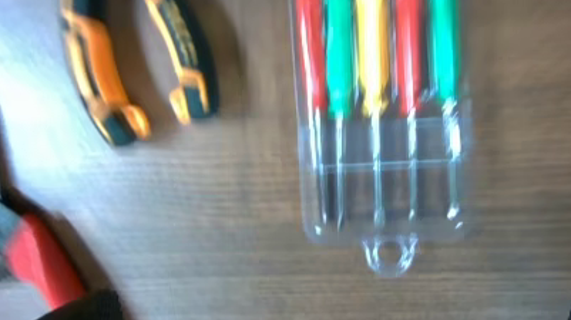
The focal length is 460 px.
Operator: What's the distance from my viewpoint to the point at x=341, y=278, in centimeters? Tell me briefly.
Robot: The point at x=341, y=278 lies at roughly 21.1cm from the camera.
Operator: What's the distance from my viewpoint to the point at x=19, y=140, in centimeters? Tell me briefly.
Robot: The point at x=19, y=140 lies at roughly 22.8cm from the camera.
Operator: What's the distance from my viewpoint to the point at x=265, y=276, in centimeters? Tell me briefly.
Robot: The point at x=265, y=276 lies at roughly 21.6cm from the camera.
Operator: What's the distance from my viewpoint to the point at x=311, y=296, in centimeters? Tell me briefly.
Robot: The point at x=311, y=296 lies at roughly 21.4cm from the camera.
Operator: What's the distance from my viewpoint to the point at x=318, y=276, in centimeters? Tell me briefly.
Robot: The point at x=318, y=276 lies at roughly 21.2cm from the camera.
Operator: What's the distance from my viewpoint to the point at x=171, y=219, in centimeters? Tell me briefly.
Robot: The point at x=171, y=219 lies at roughly 22.1cm from the camera.
